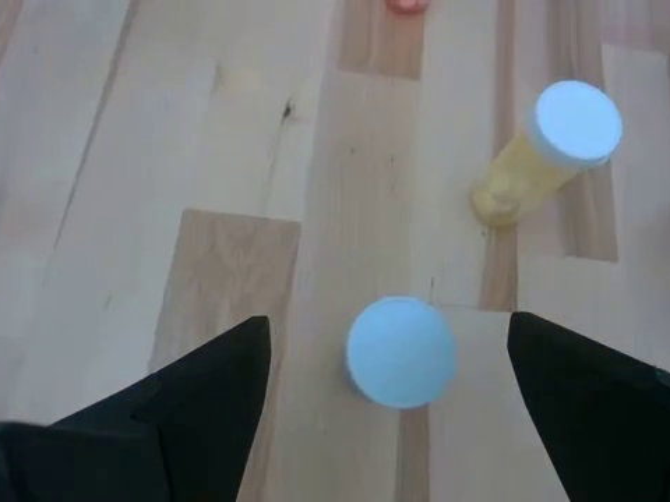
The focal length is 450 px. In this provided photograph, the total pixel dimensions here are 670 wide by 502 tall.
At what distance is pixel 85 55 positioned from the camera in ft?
0.655

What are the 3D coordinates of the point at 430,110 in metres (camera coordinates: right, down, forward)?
(0.043, -0.063, 0.202)

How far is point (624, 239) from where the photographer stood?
0.190m

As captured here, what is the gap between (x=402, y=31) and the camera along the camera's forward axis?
214mm

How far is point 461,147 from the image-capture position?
0.198m

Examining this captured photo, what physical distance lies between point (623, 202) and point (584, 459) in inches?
6.16

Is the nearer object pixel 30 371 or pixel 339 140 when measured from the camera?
pixel 30 371

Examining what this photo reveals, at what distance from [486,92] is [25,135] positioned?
199mm

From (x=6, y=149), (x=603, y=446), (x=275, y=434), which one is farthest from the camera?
(x=6, y=149)

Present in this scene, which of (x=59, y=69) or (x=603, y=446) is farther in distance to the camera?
(x=59, y=69)

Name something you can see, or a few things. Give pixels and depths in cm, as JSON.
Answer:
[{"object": "yellow bottle", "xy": [553, 147], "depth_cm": 13.1}]

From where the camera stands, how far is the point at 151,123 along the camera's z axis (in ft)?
0.630

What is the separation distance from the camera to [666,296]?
0.183 m

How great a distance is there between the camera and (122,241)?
17.7 centimetres

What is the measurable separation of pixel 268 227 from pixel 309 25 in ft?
0.332

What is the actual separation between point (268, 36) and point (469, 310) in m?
0.151

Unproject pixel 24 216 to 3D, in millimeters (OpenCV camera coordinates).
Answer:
(-121, -13, 177)

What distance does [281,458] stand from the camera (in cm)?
15.8
